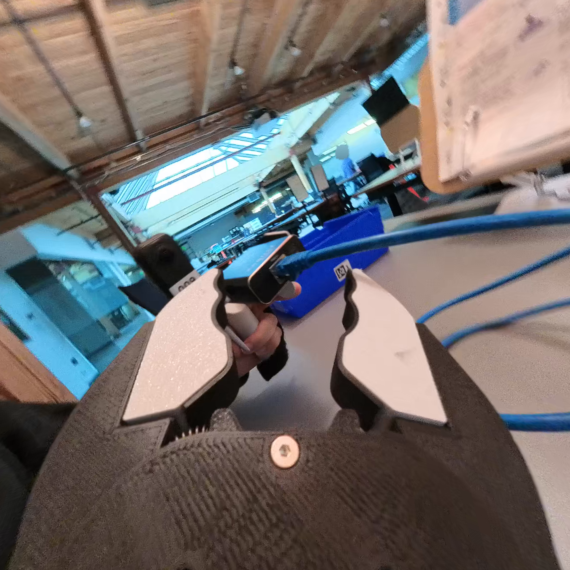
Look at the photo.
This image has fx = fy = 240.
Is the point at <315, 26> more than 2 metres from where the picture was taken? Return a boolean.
true
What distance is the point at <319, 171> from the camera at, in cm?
Close to 317.8 centimetres.
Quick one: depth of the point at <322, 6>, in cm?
Its depth is about 397.8 centimetres.
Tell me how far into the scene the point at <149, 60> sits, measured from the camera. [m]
It's about 3.206 metres away.
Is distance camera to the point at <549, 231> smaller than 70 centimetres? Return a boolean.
true
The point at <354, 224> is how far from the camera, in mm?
It's about 478 millimetres away.
